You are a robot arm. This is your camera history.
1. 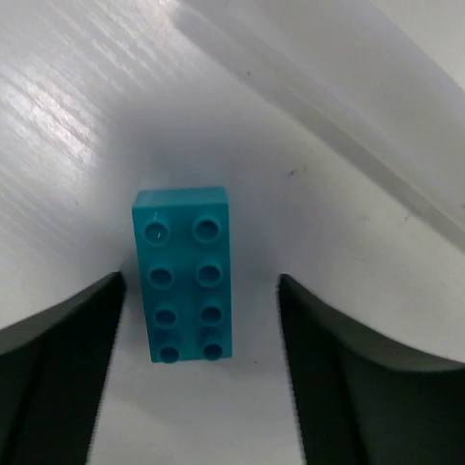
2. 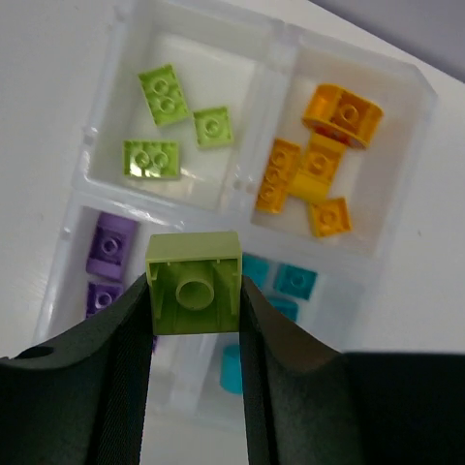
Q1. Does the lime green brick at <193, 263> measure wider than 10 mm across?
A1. yes

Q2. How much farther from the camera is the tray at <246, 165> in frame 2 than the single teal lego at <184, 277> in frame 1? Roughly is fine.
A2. 148 mm

